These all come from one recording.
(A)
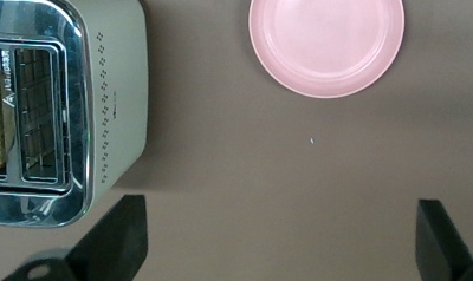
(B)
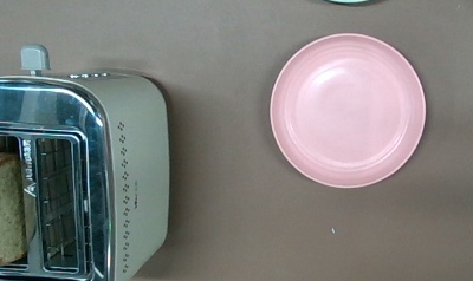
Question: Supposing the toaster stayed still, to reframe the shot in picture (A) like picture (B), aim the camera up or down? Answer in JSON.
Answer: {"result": "up"}

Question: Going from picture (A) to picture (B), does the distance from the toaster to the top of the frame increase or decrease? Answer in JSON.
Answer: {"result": "increase"}

